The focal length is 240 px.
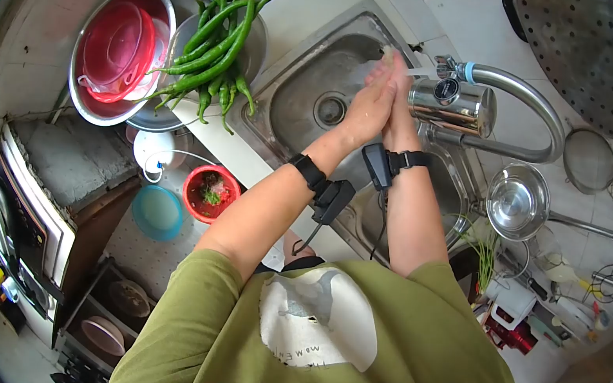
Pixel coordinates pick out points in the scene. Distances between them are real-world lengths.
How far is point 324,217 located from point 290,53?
310 mm

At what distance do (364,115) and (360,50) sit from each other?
296 mm

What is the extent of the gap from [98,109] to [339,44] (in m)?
0.730

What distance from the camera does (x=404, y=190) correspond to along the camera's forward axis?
1.122ft

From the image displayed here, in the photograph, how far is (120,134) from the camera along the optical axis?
3.156 ft

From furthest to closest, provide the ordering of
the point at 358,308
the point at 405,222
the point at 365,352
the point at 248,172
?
the point at 248,172
the point at 405,222
the point at 358,308
the point at 365,352

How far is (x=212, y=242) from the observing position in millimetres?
266

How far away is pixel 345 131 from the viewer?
0.327m

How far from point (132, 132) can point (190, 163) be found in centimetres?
39.4

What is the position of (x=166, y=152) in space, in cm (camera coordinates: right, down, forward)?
(-56.4, -15.1, 84.5)

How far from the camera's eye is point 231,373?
14.4 centimetres

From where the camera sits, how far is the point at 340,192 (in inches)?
13.16

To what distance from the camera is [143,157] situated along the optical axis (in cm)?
83.0

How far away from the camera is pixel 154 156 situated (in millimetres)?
839

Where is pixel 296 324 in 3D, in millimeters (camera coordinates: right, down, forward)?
(-10, 137, 220)

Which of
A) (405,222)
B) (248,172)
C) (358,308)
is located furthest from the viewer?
(248,172)

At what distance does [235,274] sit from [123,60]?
0.731m

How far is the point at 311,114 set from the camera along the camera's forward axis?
616 millimetres

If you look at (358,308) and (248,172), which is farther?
(248,172)

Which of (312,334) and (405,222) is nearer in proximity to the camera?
(312,334)

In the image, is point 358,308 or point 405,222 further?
point 405,222

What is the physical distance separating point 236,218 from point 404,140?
0.900ft

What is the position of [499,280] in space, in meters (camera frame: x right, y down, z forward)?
(0.868, 0.420, 0.773)
